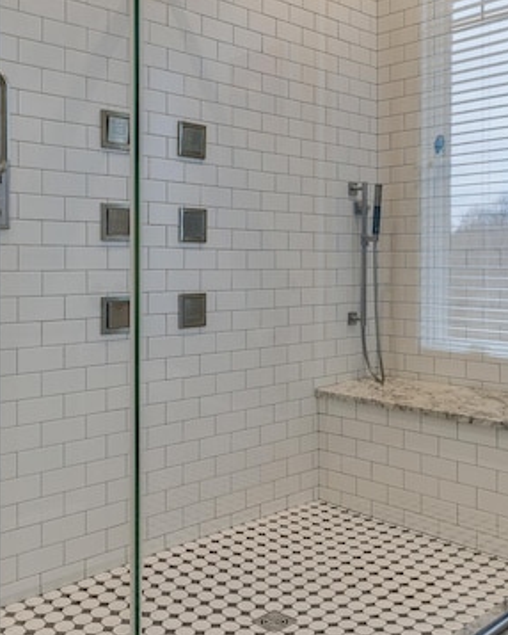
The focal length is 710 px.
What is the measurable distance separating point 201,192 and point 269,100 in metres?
0.49

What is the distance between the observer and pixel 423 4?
104 inches

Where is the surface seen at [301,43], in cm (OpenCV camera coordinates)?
(17, -96, 244)

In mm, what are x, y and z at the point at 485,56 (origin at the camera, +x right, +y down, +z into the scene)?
(856, -967, 2555)

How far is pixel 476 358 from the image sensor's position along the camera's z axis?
259cm

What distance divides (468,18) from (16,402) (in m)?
2.12

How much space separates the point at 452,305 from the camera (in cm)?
268

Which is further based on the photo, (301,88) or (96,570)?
(301,88)

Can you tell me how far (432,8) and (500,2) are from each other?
0.86 ft

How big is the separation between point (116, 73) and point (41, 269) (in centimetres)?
43

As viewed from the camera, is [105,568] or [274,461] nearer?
[105,568]

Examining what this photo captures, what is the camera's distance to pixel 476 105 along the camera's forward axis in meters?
2.61

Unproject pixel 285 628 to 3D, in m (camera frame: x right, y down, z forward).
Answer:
(0.08, 0.75, 1.76)

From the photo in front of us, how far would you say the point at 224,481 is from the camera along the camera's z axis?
2.15 metres

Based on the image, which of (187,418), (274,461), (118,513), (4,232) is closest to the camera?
(118,513)

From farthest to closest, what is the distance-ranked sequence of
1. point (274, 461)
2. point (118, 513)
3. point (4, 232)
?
point (274, 461) → point (4, 232) → point (118, 513)

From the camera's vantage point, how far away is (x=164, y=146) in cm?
191

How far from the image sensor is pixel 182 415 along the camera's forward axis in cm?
196

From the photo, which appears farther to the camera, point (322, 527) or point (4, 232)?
point (322, 527)

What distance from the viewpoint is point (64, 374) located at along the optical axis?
1513 mm

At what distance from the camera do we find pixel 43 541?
1.56 meters

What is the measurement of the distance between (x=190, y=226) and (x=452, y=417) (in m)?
1.04

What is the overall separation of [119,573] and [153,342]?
2.27 ft
